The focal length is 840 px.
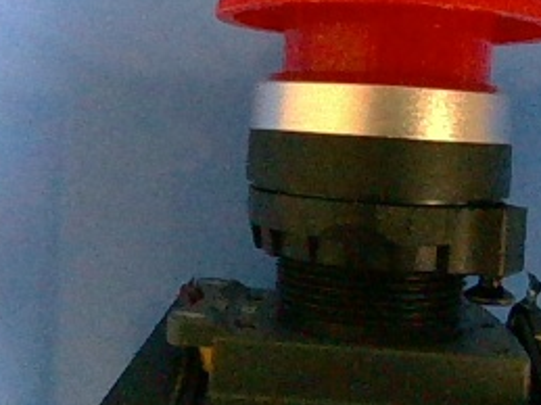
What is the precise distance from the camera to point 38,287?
0.395 feet

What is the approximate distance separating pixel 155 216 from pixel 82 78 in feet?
0.075

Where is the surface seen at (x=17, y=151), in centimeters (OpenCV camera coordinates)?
(-3.7, -0.8, 12.1)

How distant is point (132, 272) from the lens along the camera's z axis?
12.0 centimetres

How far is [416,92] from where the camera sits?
7.9 centimetres

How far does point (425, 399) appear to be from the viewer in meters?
0.078

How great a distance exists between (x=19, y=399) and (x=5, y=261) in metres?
0.019

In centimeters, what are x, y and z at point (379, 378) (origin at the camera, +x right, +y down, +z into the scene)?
(1.0, 1.6, 7.8)

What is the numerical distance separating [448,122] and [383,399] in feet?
0.087

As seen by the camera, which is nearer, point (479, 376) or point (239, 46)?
point (479, 376)

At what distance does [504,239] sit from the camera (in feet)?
0.272

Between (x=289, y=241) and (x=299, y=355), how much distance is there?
1.1cm

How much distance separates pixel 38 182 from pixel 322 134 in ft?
0.182

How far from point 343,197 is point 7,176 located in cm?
6.1

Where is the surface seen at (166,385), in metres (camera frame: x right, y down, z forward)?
(-0.010, 0.017, 0.082)

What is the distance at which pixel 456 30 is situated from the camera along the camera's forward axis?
0.267 ft

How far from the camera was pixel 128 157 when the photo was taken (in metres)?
0.120

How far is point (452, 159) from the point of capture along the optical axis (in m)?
0.080

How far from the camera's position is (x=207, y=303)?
8.9cm
